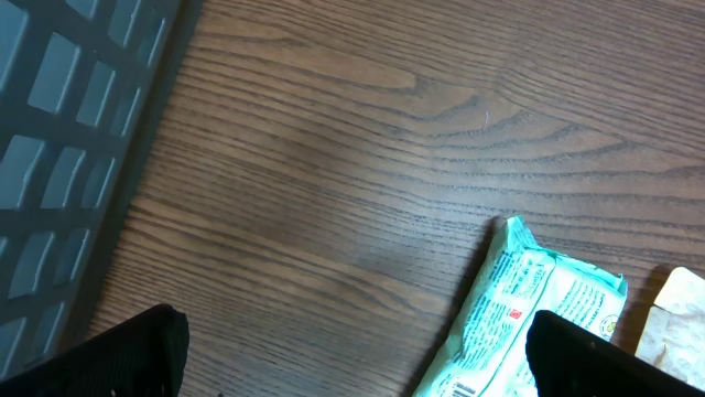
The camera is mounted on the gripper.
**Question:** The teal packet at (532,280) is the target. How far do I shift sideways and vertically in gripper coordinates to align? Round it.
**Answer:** Move the gripper 0.09 m to the right and 0.04 m down.

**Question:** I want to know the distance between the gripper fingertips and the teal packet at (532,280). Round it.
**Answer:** It's 0.13 m.

